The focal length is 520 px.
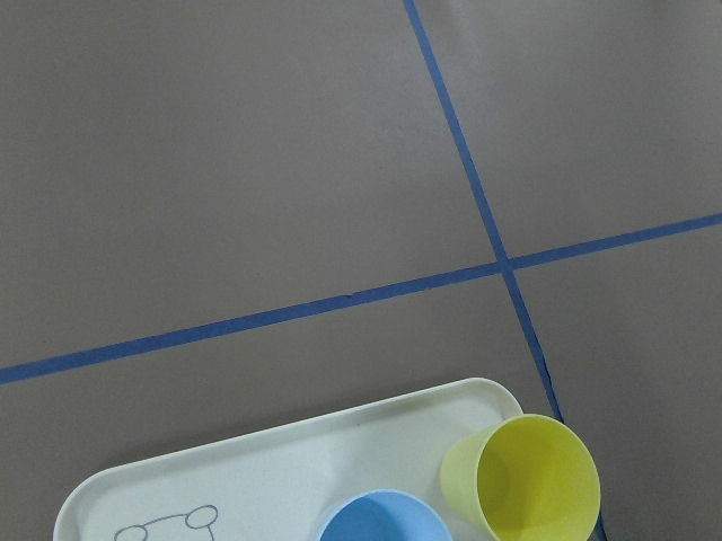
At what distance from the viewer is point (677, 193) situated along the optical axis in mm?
492

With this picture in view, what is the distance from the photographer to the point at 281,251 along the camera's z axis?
390 millimetres

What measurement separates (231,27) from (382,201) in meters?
0.20

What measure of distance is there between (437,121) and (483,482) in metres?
0.29

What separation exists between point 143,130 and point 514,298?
1.036ft

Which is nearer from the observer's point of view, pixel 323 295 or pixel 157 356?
pixel 157 356

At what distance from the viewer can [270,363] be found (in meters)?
0.36

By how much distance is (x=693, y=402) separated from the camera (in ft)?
1.40

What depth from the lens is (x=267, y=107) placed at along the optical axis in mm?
426

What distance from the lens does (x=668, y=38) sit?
1.829 feet

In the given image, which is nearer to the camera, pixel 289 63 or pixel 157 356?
pixel 157 356

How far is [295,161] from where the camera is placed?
41.6cm

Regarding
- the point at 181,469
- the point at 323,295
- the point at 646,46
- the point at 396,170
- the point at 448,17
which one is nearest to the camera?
the point at 181,469

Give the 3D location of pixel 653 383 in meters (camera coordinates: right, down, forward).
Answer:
(0.236, 0.089, 0.423)

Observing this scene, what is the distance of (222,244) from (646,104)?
1.424 feet

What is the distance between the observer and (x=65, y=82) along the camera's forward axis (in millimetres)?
395

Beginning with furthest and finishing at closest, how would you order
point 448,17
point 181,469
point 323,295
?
1. point 448,17
2. point 323,295
3. point 181,469

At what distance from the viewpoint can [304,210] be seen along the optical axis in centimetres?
40.5

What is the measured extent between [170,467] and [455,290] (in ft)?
0.77

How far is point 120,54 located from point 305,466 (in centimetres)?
34.3

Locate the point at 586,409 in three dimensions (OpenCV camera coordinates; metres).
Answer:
(0.172, 0.105, 0.403)

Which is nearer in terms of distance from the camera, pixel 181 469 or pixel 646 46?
pixel 181 469

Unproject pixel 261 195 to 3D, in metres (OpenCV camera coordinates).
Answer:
(-0.077, -0.060, 0.401)
